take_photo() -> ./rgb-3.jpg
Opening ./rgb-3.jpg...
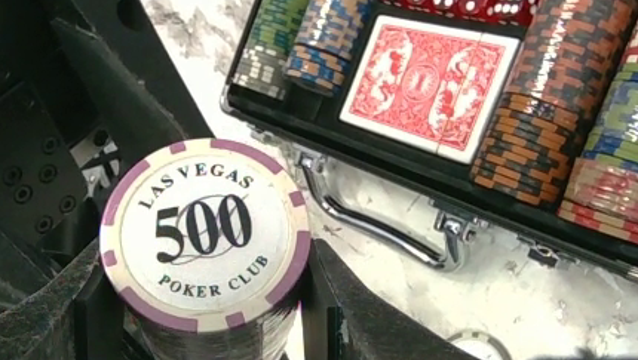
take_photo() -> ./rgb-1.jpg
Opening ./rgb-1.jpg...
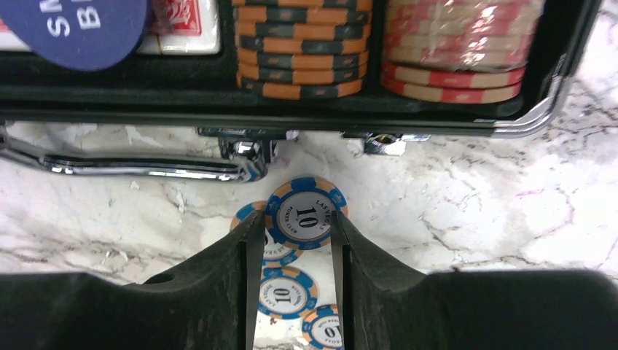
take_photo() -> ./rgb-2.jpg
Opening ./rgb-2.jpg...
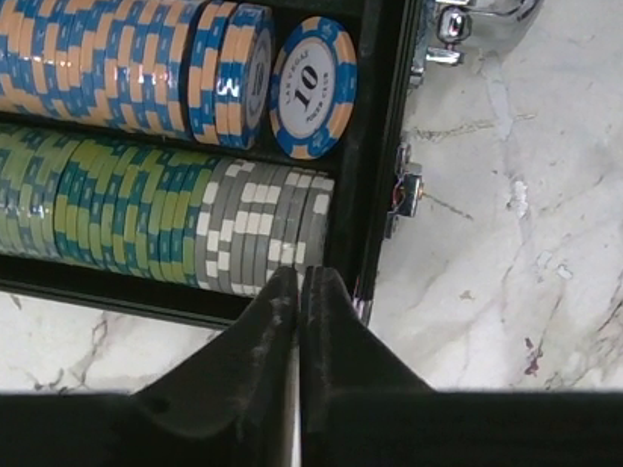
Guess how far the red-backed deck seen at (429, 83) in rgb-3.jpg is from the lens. about 349 mm
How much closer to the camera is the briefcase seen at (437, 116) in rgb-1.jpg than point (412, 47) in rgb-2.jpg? 70 mm
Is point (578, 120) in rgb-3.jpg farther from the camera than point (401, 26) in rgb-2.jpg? yes
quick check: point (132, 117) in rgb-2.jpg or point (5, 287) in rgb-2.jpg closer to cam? point (132, 117) in rgb-2.jpg
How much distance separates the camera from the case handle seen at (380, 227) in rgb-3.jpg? about 373 mm
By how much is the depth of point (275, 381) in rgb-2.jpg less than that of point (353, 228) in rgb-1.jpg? 29 mm
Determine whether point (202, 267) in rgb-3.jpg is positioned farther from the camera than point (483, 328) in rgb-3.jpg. no
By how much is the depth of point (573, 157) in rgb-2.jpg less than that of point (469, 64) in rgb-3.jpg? 131 mm
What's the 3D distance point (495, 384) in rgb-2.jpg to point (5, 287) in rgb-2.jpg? about 165 mm
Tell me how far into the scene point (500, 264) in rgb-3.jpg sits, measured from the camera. about 333 mm
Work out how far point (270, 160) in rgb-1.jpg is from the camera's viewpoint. about 109 mm
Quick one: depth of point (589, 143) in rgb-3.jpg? about 274 mm
